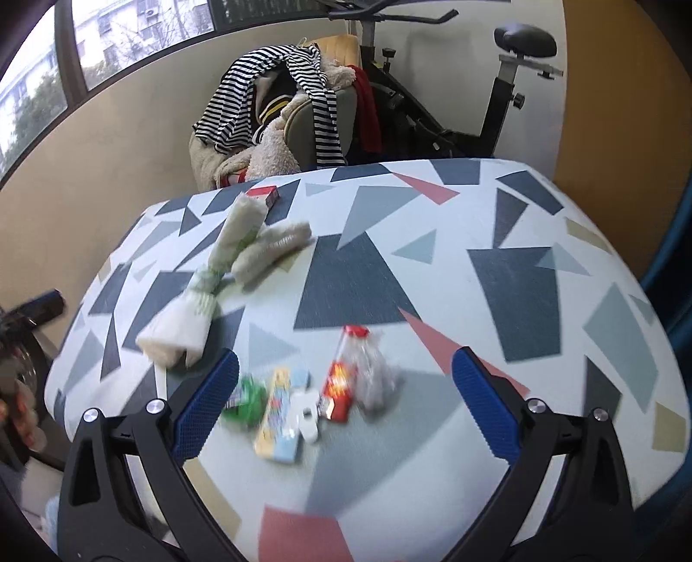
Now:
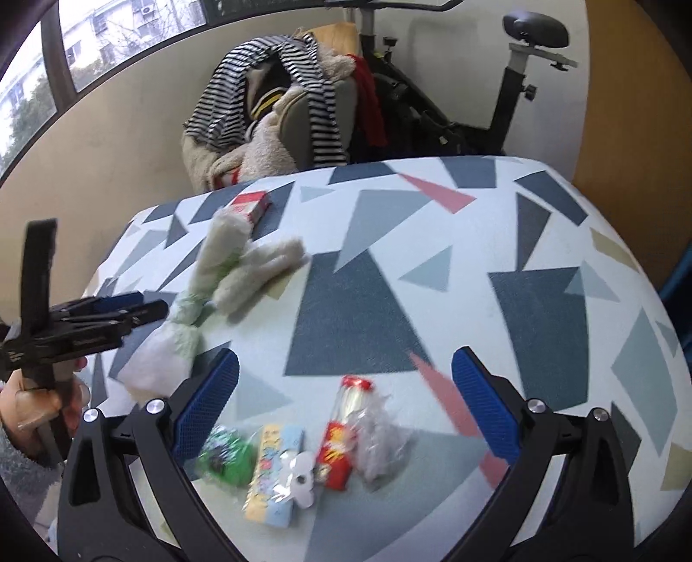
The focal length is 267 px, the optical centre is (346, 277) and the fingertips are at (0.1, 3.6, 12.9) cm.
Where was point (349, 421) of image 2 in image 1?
[350, 361]
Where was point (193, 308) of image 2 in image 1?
[211, 280]
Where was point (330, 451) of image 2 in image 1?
[333, 384]
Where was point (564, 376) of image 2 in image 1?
[537, 331]
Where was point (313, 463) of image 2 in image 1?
[318, 398]
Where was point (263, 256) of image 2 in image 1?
[276, 235]
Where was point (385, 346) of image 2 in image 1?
[379, 304]
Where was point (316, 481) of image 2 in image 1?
[320, 414]
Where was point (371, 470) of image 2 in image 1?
[369, 402]
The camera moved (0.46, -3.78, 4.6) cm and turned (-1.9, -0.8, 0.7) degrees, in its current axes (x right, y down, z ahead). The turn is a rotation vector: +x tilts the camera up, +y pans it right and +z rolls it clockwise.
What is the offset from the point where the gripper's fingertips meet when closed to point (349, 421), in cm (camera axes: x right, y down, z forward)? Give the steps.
In image 1: (350, 361)
Lens distortion: too large to triangulate
Estimated depth ~ 16.3 cm
Right of the camera ~ 0.2 cm
Down from the camera ~ 9.8 cm
Offset = (right, down, depth) - fingertips = (0.2, 9.8, 16.3) - (0.1, 3.6, 12.9) = (0.1, 6.2, 3.4) cm
Between the fingers? no
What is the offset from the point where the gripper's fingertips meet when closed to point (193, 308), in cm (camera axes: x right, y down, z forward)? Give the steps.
In image 1: (211, 280)
Lens distortion: too large to triangulate
Estimated depth ~ 24.7 cm
Right of the camera ~ -16.1 cm
Down from the camera ~ 3.3 cm
Offset = (right, down, depth) - fingertips = (-16.1, 3.3, 24.7) - (0.1, 3.6, 12.9) = (-16.2, -0.3, 11.8) cm
Between the fingers? no
